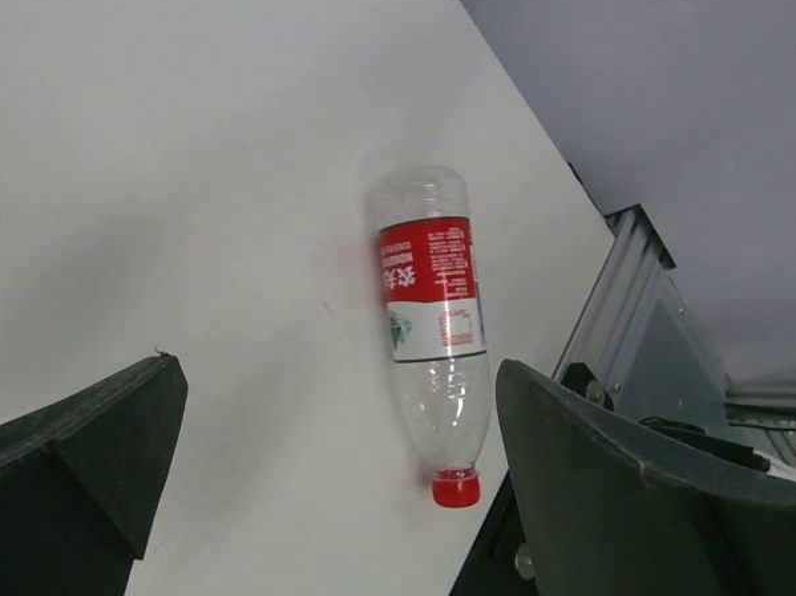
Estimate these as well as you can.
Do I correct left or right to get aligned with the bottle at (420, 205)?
My answer: right.

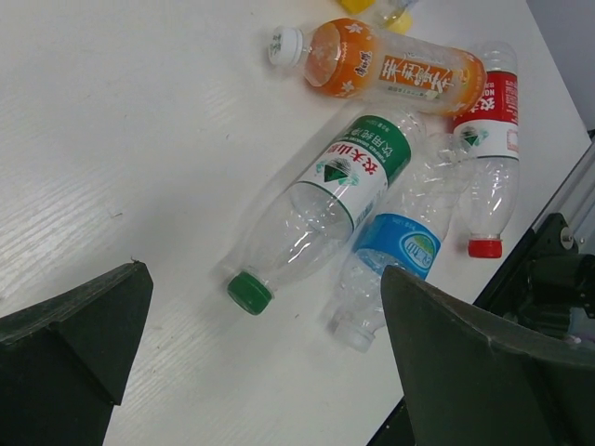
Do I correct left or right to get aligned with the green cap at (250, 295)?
My answer: left.

